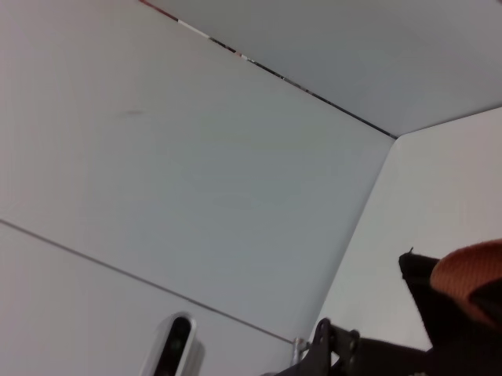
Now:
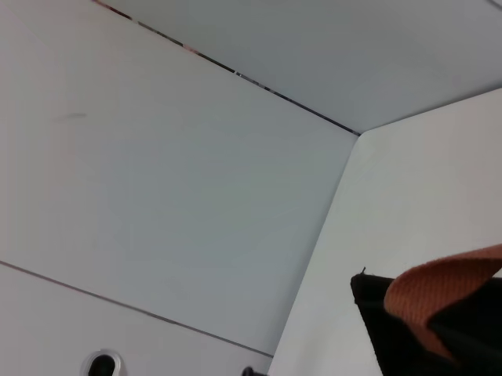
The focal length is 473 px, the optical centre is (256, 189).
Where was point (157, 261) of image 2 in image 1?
[203, 250]
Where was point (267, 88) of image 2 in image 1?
[307, 91]
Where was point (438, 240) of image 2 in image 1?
[471, 239]
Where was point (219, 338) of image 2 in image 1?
[257, 326]
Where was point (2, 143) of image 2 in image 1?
[70, 138]
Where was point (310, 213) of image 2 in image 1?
[347, 212]
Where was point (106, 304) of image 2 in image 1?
[156, 288]
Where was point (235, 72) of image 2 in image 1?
[281, 77]
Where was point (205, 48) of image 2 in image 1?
[253, 54]
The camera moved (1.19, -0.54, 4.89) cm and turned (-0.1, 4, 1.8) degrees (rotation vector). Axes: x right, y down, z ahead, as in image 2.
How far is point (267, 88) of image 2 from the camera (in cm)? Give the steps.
Same point in image 1: (307, 91)
Lens distortion: small
With the camera's turn undone = (307, 91) rotated by (0.1, -4, -1.8) degrees = (271, 90)
Parallax in x = 271 - 267 = 4 px, too small to triangulate
Depth by eye ~ 77.5 cm
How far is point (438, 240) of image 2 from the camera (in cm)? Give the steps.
Same point in image 1: (471, 239)
Lens distortion: small
With the camera's turn undone = (471, 239) rotated by (0.1, -4, -1.8) degrees = (434, 231)
Parallax in y = 231 - 240 = -9 px, too small to triangulate
Depth by eye ~ 50.8 cm
